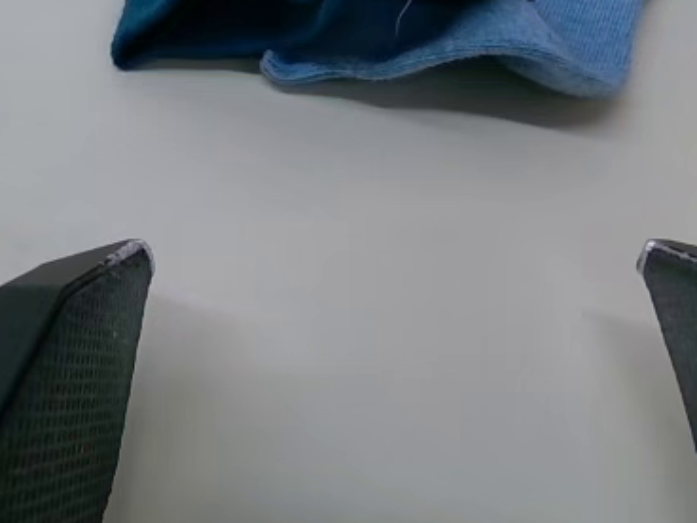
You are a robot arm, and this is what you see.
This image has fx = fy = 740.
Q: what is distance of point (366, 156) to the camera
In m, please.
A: 0.142 meters
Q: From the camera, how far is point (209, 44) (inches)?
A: 6.0 inches
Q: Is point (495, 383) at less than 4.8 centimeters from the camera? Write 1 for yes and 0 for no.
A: 0
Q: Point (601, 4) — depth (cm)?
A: 17.5 centimeters
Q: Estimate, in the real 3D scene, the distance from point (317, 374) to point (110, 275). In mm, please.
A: 35 millimeters
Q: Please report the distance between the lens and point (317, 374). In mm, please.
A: 110 millimeters
